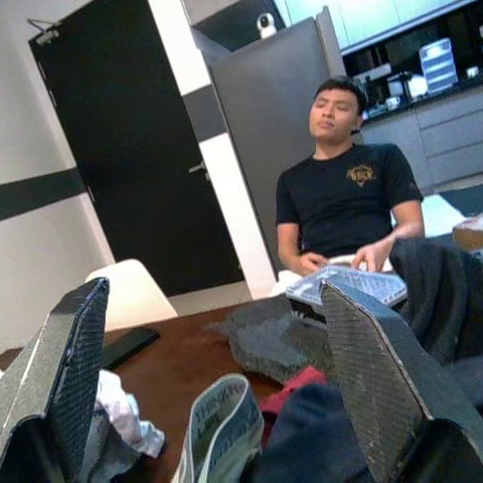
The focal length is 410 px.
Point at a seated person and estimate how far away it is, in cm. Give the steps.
Position in the image: (347, 207)
Edges: (278, 179), (411, 170)
Size in the image = sqrt((411 - 278)^2 + (179 - 170)^2) = 133 px
Real size: about 39.9 cm
Distance from the camera = focal length * real size / size in the image = 410 * 39.9 / 133 = 123.0 cm
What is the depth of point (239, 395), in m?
0.262
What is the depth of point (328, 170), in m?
1.275
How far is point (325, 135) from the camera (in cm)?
126.4
